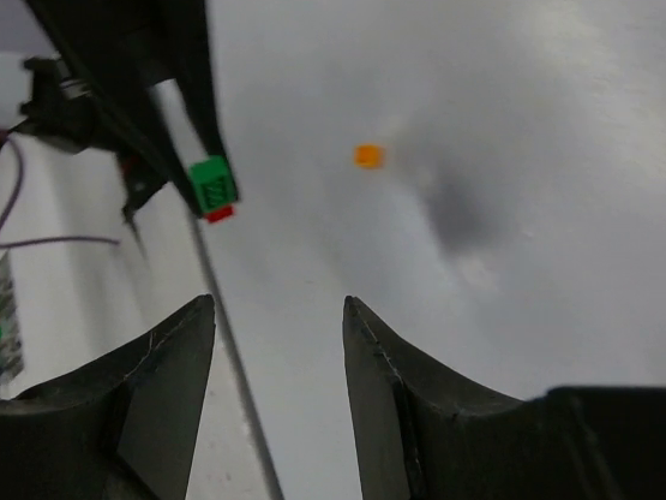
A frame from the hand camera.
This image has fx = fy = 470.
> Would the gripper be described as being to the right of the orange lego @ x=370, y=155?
No.
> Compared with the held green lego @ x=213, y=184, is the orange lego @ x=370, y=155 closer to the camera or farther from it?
farther
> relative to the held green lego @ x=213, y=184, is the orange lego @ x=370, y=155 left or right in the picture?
right
